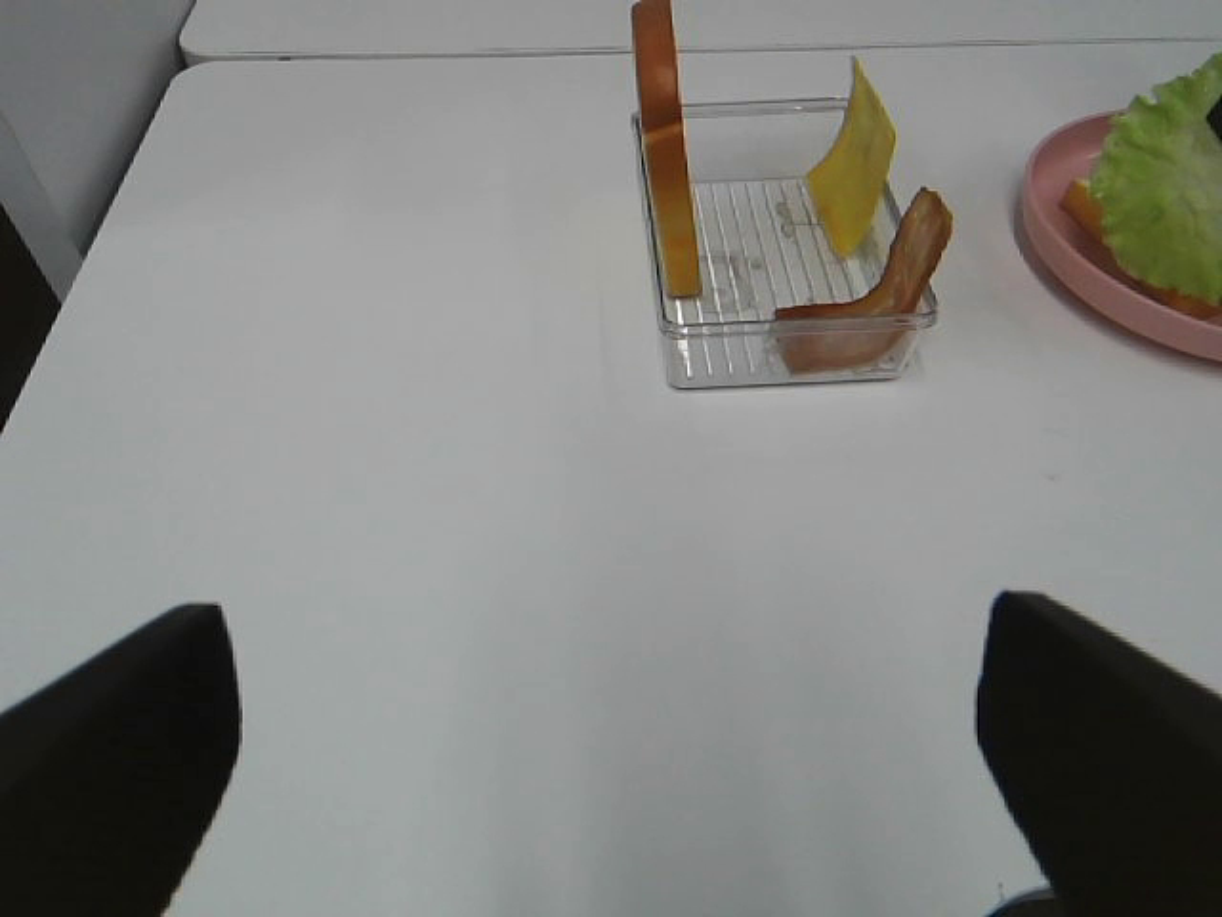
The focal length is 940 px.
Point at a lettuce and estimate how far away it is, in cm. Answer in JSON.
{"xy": [1156, 180], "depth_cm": 49.6}
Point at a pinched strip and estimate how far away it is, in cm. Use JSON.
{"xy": [923, 234], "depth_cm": 46.1}
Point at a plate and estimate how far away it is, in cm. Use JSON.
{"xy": [1066, 153], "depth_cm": 58.3}
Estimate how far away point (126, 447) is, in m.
0.458
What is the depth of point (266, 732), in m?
0.367
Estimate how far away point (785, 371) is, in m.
0.482
